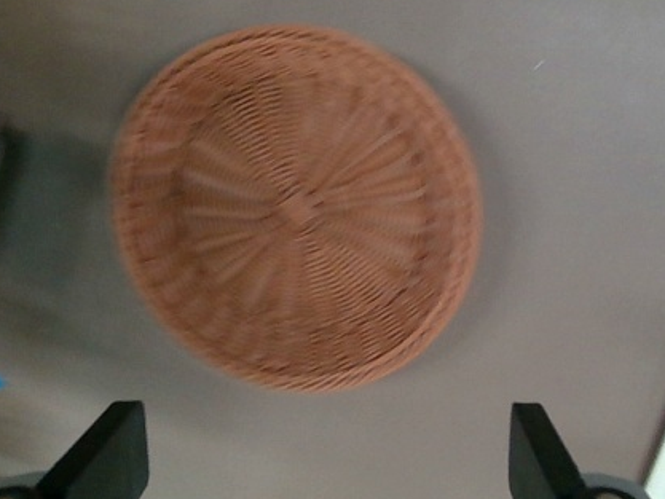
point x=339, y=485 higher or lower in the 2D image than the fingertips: Lower
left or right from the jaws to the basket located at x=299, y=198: Left
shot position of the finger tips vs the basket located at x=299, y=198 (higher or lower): Lower
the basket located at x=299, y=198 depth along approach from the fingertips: 353mm
